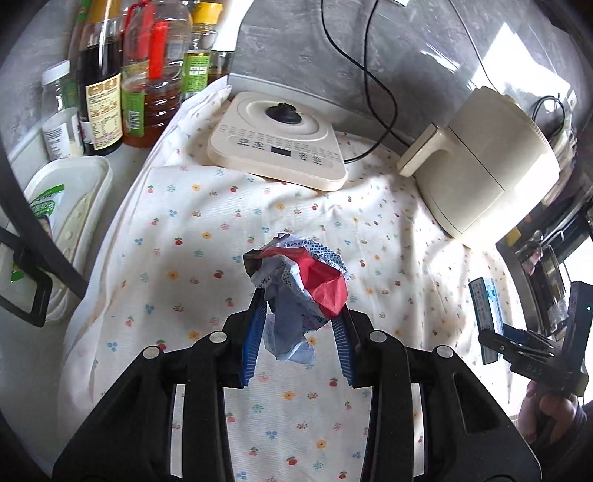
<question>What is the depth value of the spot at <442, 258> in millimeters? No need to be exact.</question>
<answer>approx. 284 mm</answer>
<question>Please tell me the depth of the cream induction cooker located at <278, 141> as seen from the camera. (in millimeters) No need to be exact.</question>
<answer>approx. 266 mm</answer>
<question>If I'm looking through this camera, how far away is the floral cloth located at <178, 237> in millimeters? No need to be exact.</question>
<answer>approx. 174 mm</answer>
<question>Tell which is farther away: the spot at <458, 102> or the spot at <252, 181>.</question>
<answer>the spot at <458, 102></answer>
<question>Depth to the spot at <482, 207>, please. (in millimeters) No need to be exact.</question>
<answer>approx. 263 mm</answer>
